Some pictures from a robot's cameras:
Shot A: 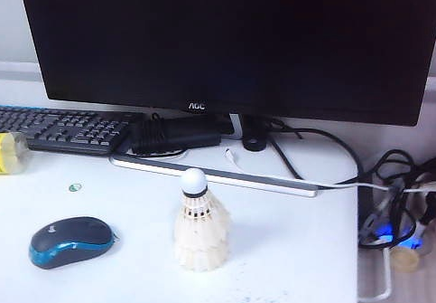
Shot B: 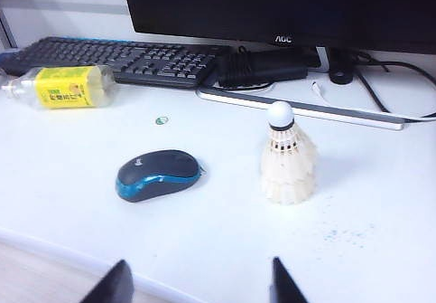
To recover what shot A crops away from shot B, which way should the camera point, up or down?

down

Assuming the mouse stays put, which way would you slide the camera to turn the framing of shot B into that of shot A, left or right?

right

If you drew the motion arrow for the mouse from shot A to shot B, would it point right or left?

right

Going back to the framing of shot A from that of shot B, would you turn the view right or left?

right

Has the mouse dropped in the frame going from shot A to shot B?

no

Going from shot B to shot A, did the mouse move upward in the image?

no

